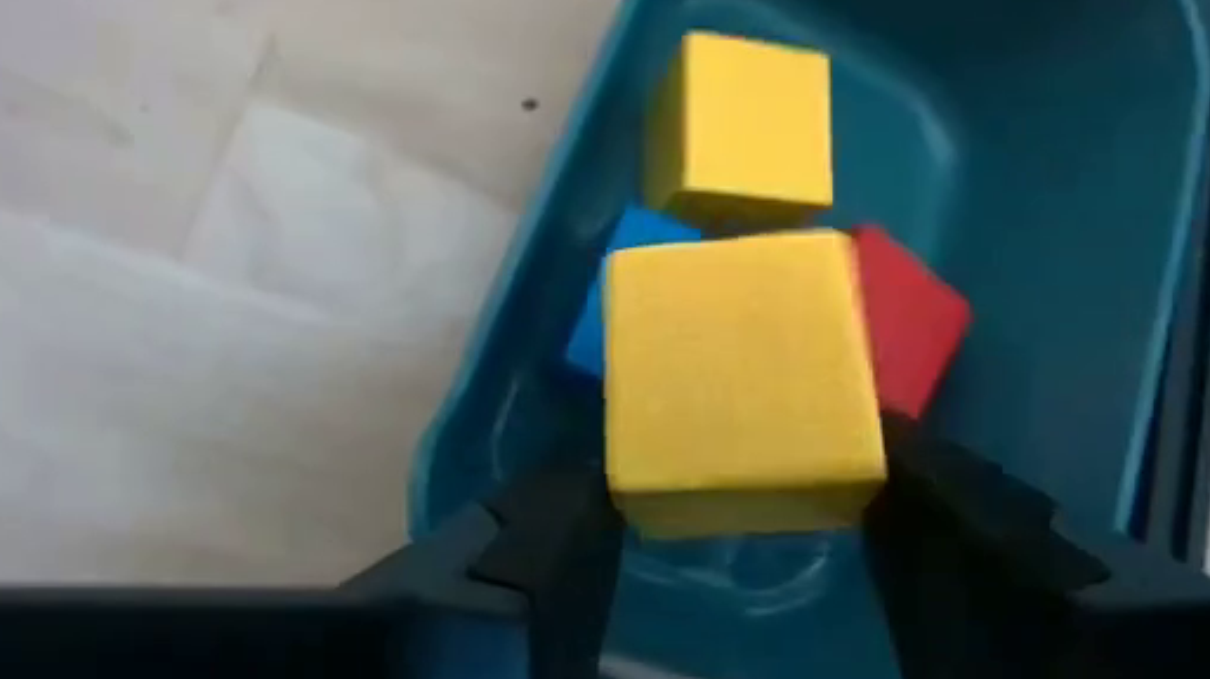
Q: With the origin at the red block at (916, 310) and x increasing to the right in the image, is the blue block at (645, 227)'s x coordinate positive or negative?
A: negative
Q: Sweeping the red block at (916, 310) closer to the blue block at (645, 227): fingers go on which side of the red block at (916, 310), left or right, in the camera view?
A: right
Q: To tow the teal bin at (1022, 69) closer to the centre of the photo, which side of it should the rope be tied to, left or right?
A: left
